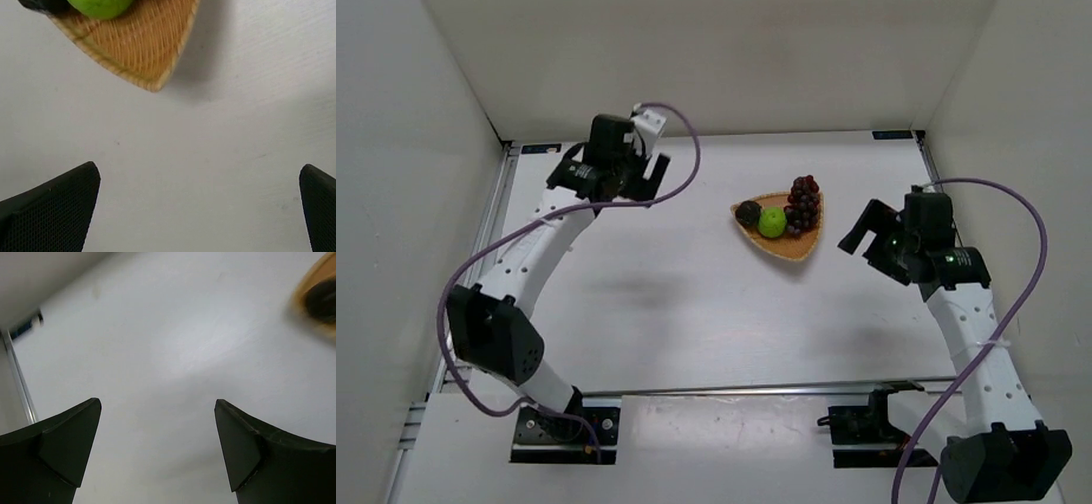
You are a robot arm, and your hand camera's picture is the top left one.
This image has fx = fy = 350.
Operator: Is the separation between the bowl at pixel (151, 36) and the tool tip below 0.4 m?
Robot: Yes
